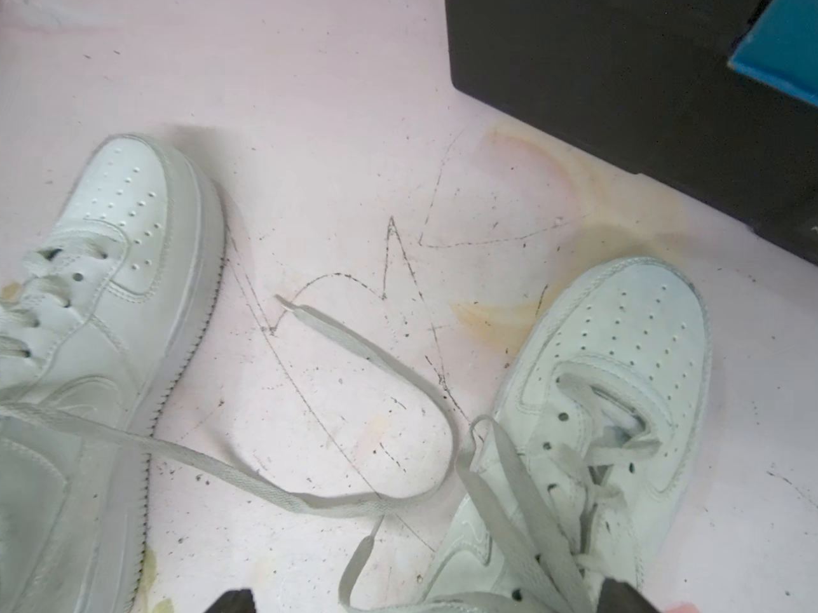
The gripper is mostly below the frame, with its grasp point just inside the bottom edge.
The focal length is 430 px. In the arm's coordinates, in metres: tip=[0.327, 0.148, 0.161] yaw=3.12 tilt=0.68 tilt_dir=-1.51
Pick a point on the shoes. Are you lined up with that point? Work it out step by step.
Shoes: pixel (83, 390)
Going straight down, the gripper lands at: (438, 540)
Offset right in the picture ≈ -0.166 m
Offset up in the picture ≈ 0.060 m
Picture right, in the arm's axes = (cos(yaw), sin(yaw)) = (cos(3.12), sin(3.12)) = (-1.000, 0.022)
Picture up, in the arm's axes = (-sin(yaw), cos(yaw)) = (-0.022, -1.000)
Move = offset right × picture right + offset up × picture up = -0.166 × (-1.000, 0.022) + 0.060 × (-0.022, -1.000) = (0.165, -0.064) m
Goal = tip + move = (0.327, 0.148) + (0.165, -0.064) = (0.492, 0.084) m
Length of the move = √(0.165² + (-0.064)²) = 0.177 m
Lined up (within 0.02 m)? 0.177 ≥ 0.02, so no
